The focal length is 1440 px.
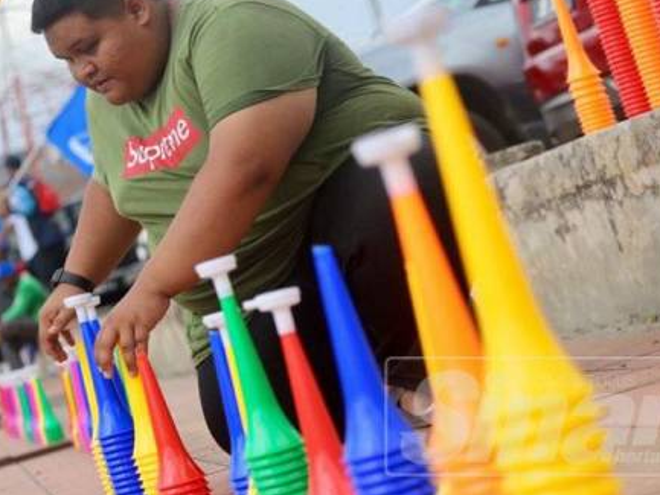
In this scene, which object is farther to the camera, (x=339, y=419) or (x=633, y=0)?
(x=633, y=0)

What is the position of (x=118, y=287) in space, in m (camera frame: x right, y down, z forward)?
(-2.86, 0.53, 19.46)

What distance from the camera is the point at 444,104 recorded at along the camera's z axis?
5.68 feet

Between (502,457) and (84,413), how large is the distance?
457cm

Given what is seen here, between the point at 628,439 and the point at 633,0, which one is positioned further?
the point at 633,0

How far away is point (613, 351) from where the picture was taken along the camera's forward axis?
14.7ft

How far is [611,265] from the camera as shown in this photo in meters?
4.91

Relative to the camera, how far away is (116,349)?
3615mm

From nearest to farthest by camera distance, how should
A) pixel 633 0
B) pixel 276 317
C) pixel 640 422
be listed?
pixel 276 317
pixel 640 422
pixel 633 0

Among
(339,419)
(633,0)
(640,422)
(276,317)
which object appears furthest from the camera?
(633,0)

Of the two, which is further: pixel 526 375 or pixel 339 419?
pixel 339 419

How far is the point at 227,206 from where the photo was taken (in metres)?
3.02

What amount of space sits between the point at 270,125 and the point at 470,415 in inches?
44.2

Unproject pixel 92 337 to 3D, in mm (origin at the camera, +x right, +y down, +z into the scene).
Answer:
(-618, 234, 3752)

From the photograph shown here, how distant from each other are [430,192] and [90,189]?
1.13 meters

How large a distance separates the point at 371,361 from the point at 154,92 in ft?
4.49

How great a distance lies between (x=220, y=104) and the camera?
3082 mm

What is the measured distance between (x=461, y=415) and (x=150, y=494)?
1704mm

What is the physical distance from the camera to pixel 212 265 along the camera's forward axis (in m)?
2.69

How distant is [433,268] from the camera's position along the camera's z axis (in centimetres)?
192

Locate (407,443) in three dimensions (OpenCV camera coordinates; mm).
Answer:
(127, 322, 2375)

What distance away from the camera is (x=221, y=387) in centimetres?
328

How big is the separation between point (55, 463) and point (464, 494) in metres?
4.86
